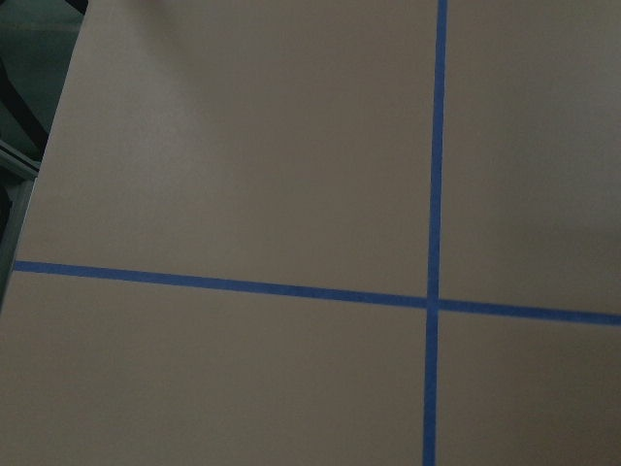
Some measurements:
From the lens, point x=47, y=165 is about 463 millimeters away.
From the camera's viewpoint, the farther of point x=203, y=374 and point x=395, y=81 is point x=395, y=81.
In camera coordinates, point x=301, y=279 has a depth of 408 millimeters.
Point x=285, y=167 appears at a camera distance of 440 millimeters.
In this image, the depth of point x=468, y=209 is roughly 412 millimeters.
Point x=194, y=252 is at a depth of 424 millimeters.
